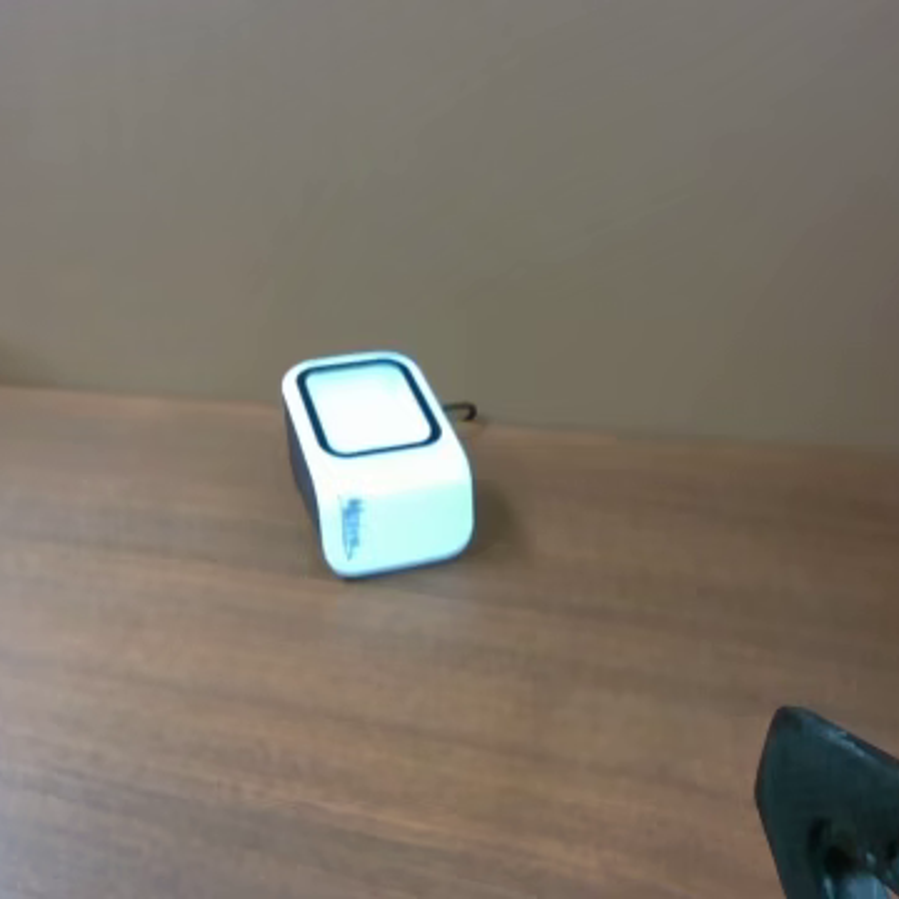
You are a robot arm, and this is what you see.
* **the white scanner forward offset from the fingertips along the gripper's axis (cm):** 33
